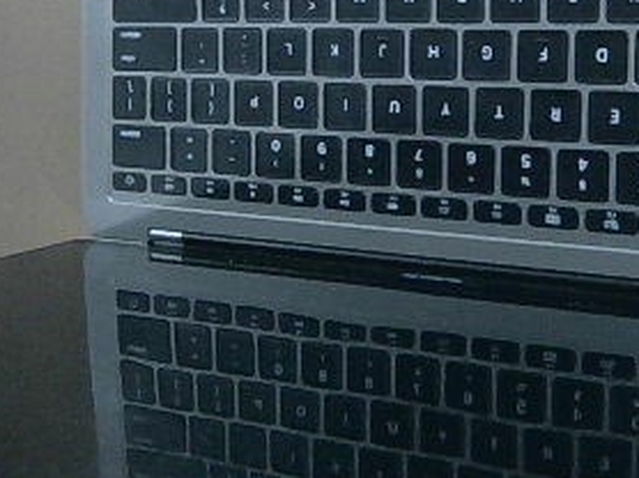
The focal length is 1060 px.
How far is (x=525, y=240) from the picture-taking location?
339mm

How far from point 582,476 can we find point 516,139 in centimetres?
15.2

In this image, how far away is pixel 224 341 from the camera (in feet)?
0.976

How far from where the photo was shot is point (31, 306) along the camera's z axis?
1.108 feet

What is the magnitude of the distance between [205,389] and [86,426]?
31 mm

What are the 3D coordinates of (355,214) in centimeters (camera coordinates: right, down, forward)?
(1.2, -0.8, 37.0)

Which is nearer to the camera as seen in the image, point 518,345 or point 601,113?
point 518,345

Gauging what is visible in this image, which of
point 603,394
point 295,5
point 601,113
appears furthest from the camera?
point 295,5

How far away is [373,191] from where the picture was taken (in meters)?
0.365

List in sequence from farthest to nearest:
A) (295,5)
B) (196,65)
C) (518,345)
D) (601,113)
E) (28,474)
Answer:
1. (196,65)
2. (295,5)
3. (601,113)
4. (518,345)
5. (28,474)

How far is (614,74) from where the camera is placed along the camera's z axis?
1.035 ft

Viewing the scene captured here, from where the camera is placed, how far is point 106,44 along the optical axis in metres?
0.417

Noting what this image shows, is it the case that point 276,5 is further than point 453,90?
Yes

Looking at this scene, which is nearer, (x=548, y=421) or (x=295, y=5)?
(x=548, y=421)

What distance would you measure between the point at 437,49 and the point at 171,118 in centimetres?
11.3

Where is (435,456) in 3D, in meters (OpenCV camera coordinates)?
(0.024, 0.044, 0.218)

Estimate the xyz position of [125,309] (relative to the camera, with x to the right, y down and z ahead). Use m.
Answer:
(-0.058, 0.021, 0.332)

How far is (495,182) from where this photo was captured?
1.118 feet

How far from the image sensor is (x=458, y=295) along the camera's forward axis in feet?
1.098

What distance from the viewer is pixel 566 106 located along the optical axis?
1.066 ft

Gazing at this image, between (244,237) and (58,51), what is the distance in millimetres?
118

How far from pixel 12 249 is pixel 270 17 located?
0.167m

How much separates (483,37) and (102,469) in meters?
0.187
